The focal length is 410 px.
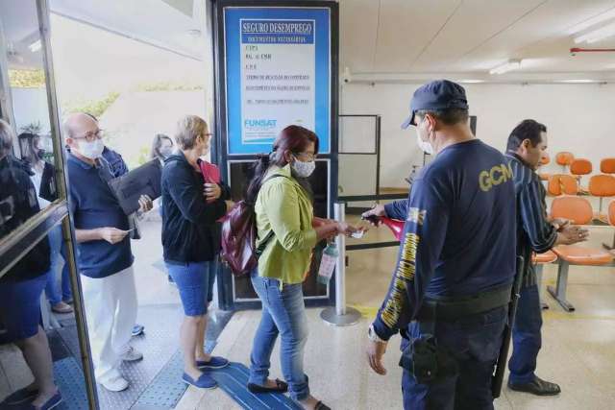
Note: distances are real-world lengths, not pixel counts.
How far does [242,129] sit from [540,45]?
509cm

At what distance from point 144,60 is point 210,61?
15.3ft

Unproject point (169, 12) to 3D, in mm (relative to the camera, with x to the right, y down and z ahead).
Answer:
(-1228, -1711, 3650)

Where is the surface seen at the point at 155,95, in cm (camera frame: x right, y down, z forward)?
(-290, -209, 780)

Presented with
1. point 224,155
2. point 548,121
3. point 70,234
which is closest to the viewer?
point 70,234

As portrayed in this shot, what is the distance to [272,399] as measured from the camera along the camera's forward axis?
87.7 inches

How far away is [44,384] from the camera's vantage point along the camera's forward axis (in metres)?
0.99

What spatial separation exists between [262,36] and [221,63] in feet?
1.18

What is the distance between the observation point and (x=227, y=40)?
9.80ft

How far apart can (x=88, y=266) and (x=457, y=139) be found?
6.40 feet

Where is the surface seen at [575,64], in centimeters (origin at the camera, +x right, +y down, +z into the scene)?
(510, -267, 781)

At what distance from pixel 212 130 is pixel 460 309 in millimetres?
2315

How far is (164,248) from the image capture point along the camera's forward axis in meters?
2.19

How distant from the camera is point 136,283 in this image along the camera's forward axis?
13.5 ft

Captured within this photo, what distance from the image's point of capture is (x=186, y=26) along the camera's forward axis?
4230 mm

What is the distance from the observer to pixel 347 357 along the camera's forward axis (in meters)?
2.67

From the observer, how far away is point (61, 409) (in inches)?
42.6

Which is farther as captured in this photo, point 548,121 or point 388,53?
point 548,121

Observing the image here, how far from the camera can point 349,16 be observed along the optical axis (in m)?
4.27

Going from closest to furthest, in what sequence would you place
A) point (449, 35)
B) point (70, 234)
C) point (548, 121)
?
point (70, 234)
point (449, 35)
point (548, 121)

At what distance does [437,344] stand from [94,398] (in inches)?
45.0

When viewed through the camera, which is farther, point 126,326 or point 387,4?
point 387,4

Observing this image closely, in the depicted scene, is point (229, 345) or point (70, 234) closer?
point (70, 234)
